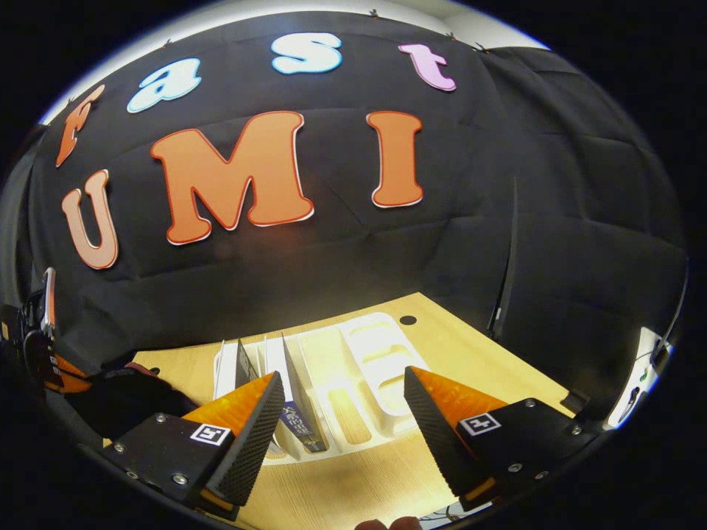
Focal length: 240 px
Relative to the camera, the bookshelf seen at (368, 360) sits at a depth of 37.7 centimetres.
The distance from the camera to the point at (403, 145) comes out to 53.9 centimetres.
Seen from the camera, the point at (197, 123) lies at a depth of 34.1 centimetres.
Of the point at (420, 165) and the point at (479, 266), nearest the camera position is the point at (420, 165).
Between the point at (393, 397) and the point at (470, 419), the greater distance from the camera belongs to the point at (393, 397).
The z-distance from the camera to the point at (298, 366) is 42.0 centimetres.
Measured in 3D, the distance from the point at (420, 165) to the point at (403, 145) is 8.4 centimetres.
